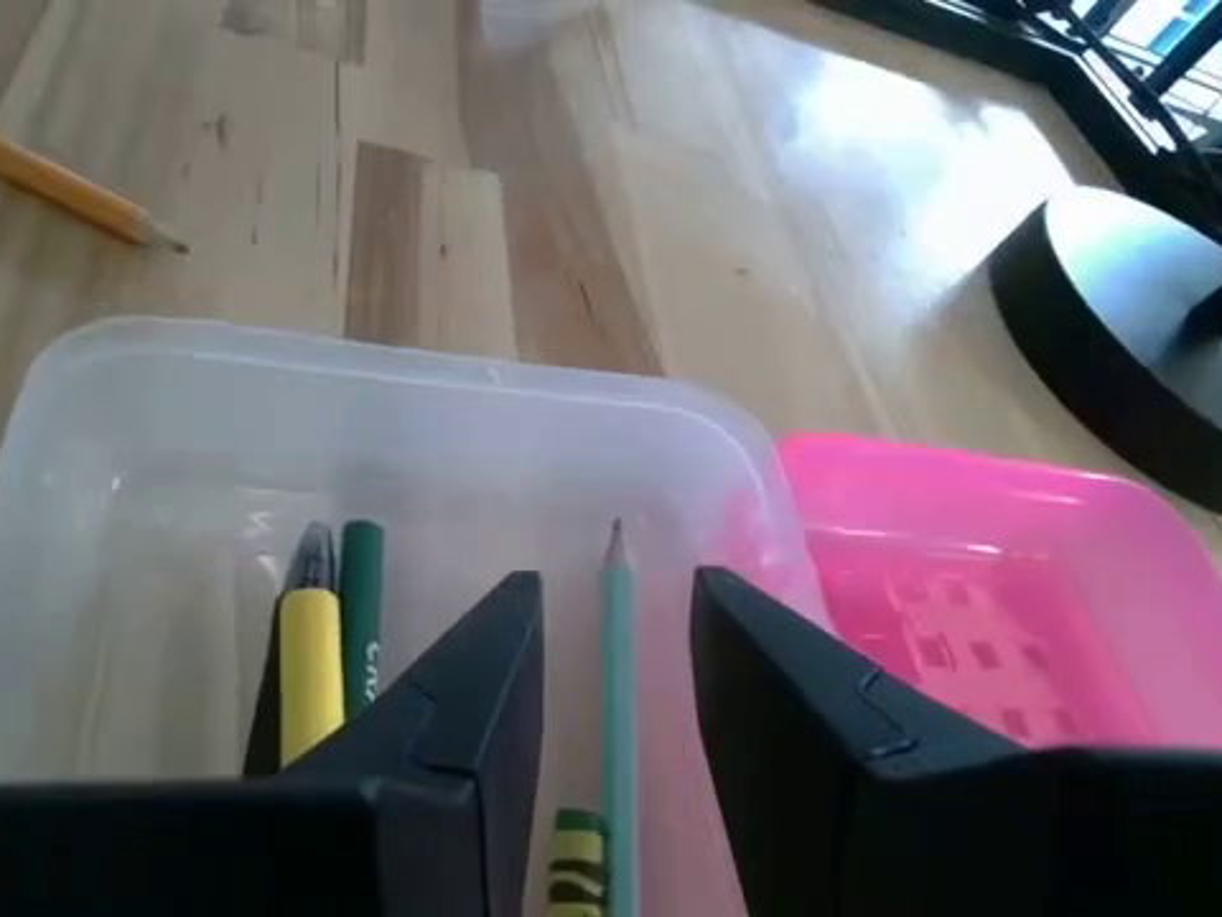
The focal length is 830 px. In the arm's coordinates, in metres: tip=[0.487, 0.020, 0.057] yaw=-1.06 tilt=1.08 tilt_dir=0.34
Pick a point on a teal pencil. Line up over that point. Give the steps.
Teal pencil: at (617, 785)
Spot straight below the gripper: (503, 752)
Gap right in the picture ≈ 0.018 m
Gap up in the picture ≈ -0.008 m
Picture right, in the arm's axes = (cos(yaw), sin(yaw)) = (cos(-1.06), sin(-1.06)) = (0.489, -0.872)
Picture up, in the arm's axes = (-sin(yaw), cos(yaw)) = (0.872, 0.489)
Move = gap right × picture right + gap up × picture up = 0.018 × (0.489, -0.872) + (-0.008) × (0.872, 0.489) = (0.002, -0.020) m
New position = tip + move = (0.487, 0.020) + (0.002, -0.020) = (0.489, 0.000) m
Length of the move = √(0.002² + (-0.020)²) = 0.02010 m
Lined up already (within 0.02 m)? 0.02010 ≥ 0.02, so no
